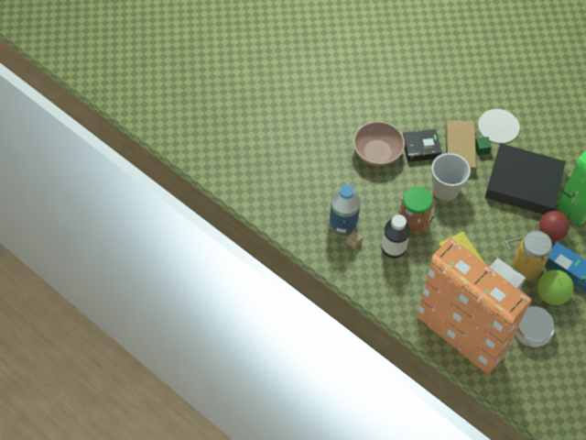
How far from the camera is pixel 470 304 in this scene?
2052 mm

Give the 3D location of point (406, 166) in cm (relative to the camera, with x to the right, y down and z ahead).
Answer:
(26.8, -12.6, 246.4)

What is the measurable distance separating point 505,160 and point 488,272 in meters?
0.50

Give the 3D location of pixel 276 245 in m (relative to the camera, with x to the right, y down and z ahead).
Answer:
(-0.038, 0.057, 2.368)

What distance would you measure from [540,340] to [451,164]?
0.46 meters

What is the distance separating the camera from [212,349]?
248.0cm

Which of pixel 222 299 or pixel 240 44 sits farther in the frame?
pixel 240 44

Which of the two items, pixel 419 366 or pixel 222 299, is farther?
pixel 419 366

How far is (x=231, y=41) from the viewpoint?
8.677 ft

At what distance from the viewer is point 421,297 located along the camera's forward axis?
90.29 inches

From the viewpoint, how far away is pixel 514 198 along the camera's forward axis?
2.39m

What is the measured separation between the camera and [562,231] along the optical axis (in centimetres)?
232.1

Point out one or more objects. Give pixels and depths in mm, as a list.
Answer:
- jar (532, 255): 2223 mm
- cup (449, 175): 2433 mm

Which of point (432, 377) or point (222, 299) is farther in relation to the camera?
point (432, 377)

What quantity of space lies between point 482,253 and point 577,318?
0.25 meters

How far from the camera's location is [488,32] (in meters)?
2.67

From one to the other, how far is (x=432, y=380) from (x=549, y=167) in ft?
2.98

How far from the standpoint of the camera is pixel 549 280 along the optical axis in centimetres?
224.4
